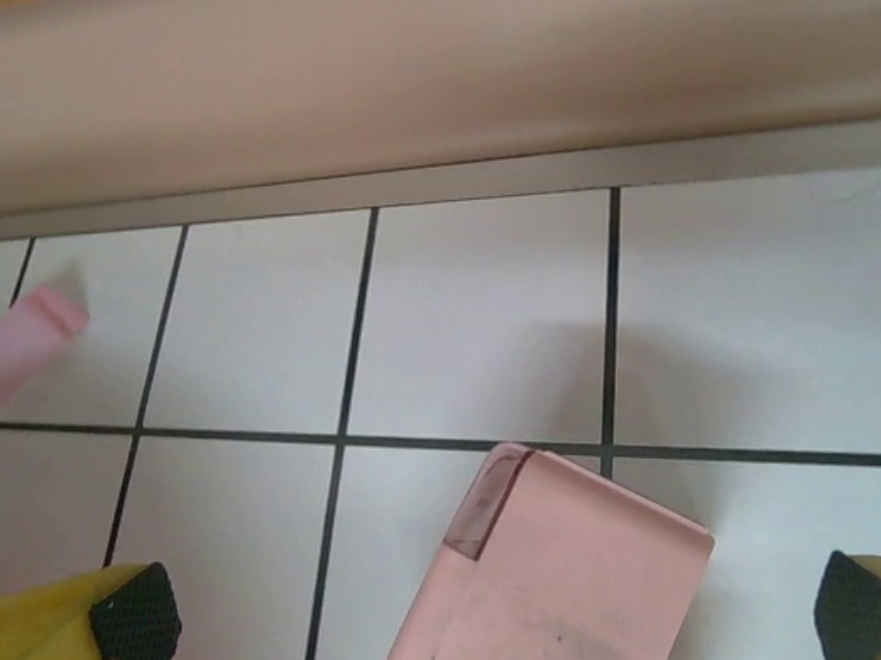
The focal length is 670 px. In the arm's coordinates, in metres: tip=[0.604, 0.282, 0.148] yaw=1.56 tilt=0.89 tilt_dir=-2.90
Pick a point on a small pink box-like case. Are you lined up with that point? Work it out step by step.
Small pink box-like case: pixel (557, 613)
Where the gripper would land if it went straight down: (585, 604)
Error right in the picture: about -0.007 m
Error up in the picture: about -0.002 m
Picture right, in the arm's axes = (cos(yaw), sin(yaw)) = (cos(1.56), sin(1.56)) = (0.011, 1.000)
Picture up, in the arm's axes = (-sin(yaw), cos(yaw)) = (-1.000, 0.011)
Move = error right * picture right + error up * picture up = -0.007 * (0.011, 1.000) + (-0.002) * (-1.000, 0.011) = (0.002, -0.007) m
Target = tip + move = (0.604, 0.282) + (0.002, -0.007) = (0.606, 0.275) m
Distance to move = sqrt(0.002^2 + (-0.007)^2) = 0.007 m
Lined up (within 0.02 m)? 0.007 < 0.02, so yes
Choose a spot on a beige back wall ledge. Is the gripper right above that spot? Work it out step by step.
Beige back wall ledge: pixel (481, 73)
Where the gripper would land if it went straight down: (585, 604)
Error right in the picture: about -0.024 m
Error up in the picture: about 0.173 m
Picture right, in the arm's axes = (cos(yaw), sin(yaw)) = (cos(1.56), sin(1.56)) = (0.011, 1.000)
Picture up, in the arm's axes = (-sin(yaw), cos(yaw)) = (-1.000, 0.011)
Move = error right * picture right + error up * picture up = -0.024 * (0.011, 1.000) + 0.173 * (-1.000, 0.011) = (-0.173, -0.022) m
Target = tip + move = (0.604, 0.282) + (-0.173, -0.022) = (0.431, 0.260) m
Distance to move = sqrt((-0.173)^2 + (-0.022)^2) = 0.174 m
Lined up (within 0.02 m)? 0.174 >= 0.02, so no
